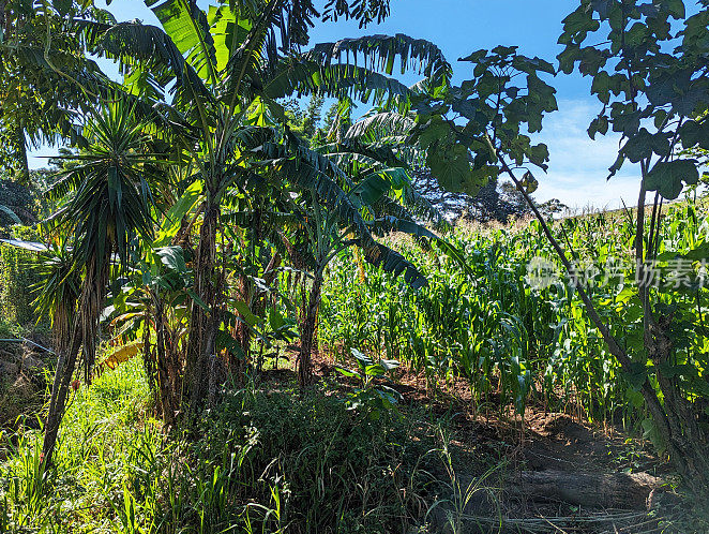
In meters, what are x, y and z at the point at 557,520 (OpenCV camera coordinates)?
(1.31, 1.64, 3.18)

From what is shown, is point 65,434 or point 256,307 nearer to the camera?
point 65,434

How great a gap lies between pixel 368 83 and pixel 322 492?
388cm

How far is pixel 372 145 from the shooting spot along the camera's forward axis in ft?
20.7

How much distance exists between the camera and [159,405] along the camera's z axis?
4615 mm

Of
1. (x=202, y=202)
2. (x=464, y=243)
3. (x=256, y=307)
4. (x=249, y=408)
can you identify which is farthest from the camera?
(x=464, y=243)

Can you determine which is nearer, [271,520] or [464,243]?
[271,520]

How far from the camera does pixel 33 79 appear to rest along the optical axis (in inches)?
119

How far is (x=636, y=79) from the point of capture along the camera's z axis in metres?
2.72

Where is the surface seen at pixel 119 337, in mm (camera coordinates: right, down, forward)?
(-2521, 752, 5108)

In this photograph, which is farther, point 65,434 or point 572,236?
point 572,236

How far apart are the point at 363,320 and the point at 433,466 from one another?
374 centimetres

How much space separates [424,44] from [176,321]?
3.82 meters

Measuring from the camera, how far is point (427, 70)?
17.5ft

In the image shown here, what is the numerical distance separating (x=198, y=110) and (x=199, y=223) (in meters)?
1.19

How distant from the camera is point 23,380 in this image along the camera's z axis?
6119 millimetres

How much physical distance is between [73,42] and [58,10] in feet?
5.55

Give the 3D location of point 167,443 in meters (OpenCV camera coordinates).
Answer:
(-1.57, 1.48, 4.02)

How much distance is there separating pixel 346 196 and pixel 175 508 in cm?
279

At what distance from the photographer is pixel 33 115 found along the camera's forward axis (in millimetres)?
3686

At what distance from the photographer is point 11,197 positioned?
25826 millimetres

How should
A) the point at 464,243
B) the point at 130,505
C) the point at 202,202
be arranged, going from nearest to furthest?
the point at 130,505
the point at 202,202
the point at 464,243

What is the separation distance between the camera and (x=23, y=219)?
1027 inches
